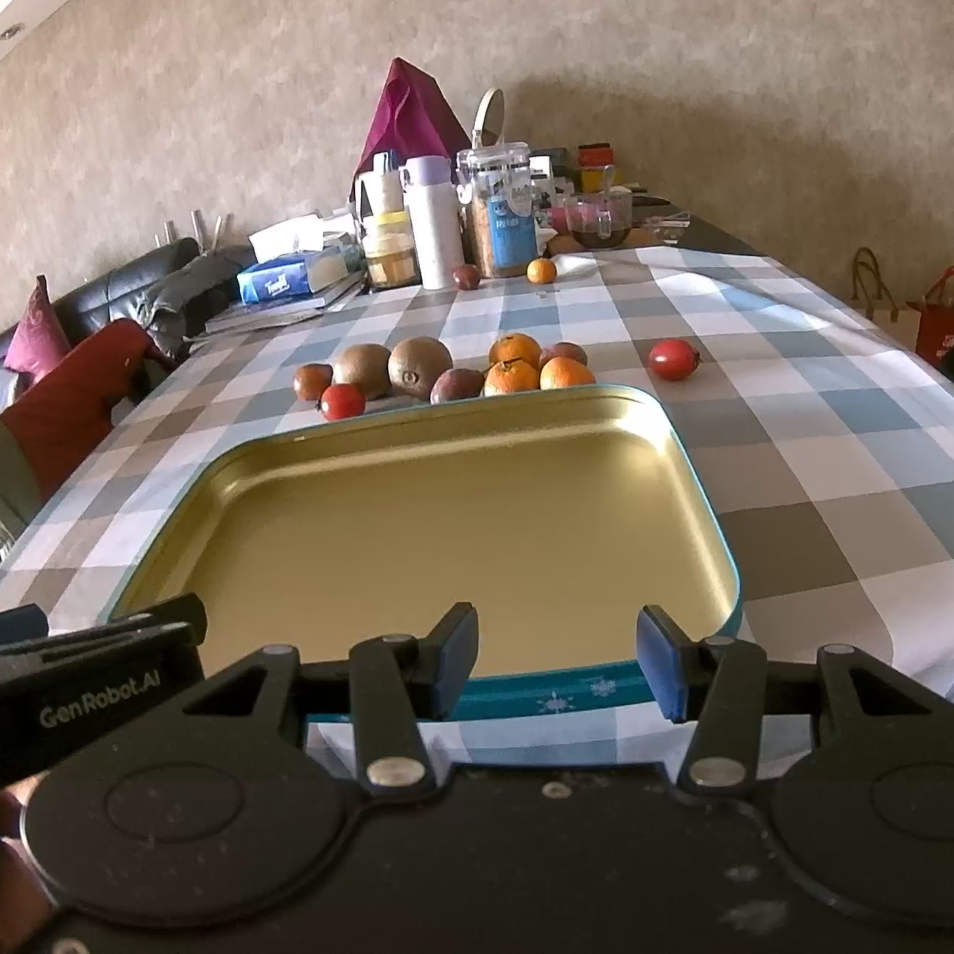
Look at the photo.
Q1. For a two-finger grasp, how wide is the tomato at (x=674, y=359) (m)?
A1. ~0.035 m

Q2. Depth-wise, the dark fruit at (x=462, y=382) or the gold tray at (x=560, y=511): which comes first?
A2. the gold tray

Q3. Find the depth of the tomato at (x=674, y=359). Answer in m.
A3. ~0.401 m

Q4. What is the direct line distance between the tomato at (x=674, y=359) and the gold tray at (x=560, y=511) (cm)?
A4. ~17.4 cm

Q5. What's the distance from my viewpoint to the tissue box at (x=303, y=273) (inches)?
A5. ~28.1 in

